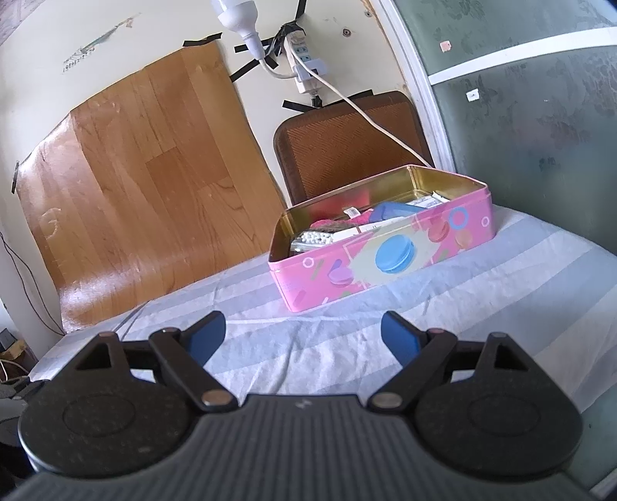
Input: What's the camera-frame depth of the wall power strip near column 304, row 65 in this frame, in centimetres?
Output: About 48.7 cm.
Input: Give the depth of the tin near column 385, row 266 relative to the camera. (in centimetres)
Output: About 32.1 cm.
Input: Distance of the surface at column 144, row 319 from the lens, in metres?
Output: About 0.503 m.
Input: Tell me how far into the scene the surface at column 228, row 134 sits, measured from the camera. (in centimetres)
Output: About 59.9 cm.
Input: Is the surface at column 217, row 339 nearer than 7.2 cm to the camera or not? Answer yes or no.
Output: No.
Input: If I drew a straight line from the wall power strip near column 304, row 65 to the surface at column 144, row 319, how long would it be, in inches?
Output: About 23.5 in.
